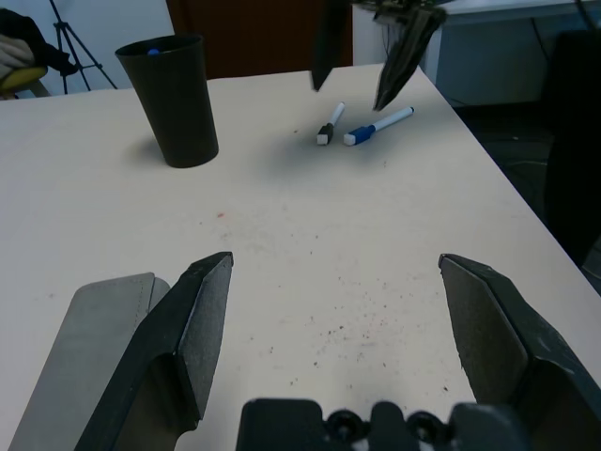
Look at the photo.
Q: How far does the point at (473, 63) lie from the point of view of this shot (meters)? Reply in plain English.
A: Along the camera's viewing axis, the point at (473, 63) is 1.847 meters out.
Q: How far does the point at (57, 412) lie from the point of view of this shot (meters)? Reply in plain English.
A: Along the camera's viewing axis, the point at (57, 412) is 0.163 meters out.
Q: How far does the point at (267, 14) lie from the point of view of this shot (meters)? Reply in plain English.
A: Along the camera's viewing axis, the point at (267, 14) is 1.793 meters out.
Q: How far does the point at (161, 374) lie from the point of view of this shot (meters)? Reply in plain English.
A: Along the camera's viewing axis, the point at (161, 374) is 0.073 meters out.
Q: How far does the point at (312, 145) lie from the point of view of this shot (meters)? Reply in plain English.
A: Along the camera's viewing axis, the point at (312, 145) is 0.391 meters out.
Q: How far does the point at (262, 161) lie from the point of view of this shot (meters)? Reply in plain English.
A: Along the camera's viewing axis, the point at (262, 161) is 0.374 meters out.
